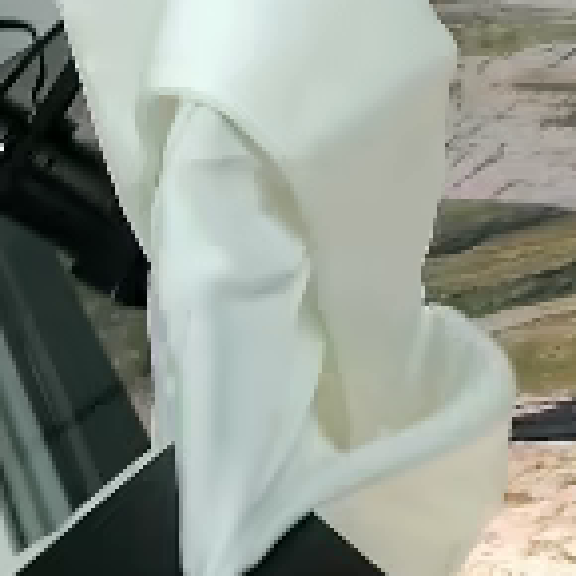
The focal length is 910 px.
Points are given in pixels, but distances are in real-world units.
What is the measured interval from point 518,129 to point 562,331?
188 millimetres

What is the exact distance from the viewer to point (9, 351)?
722mm

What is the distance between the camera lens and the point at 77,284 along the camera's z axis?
2.459 feet

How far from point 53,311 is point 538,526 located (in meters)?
0.428

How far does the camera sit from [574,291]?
1.833 feet

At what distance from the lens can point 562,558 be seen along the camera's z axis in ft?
1.484

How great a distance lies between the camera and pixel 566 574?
0.446 m

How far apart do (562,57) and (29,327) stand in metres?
0.456

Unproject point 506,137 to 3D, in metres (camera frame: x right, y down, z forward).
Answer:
(0.152, -0.105, 0.671)

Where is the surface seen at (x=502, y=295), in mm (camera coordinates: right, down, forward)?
(131, 6, 576)

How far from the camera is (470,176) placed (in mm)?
657

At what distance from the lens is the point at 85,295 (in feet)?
2.412

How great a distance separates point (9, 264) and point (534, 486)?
1.680 feet

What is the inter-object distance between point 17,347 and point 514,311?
388 mm

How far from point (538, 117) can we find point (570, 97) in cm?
2.5

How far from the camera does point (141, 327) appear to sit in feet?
2.240

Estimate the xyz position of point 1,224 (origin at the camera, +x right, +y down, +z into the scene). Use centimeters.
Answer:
(-27.2, -6.1, 85.3)

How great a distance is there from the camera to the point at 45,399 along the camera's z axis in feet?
2.192
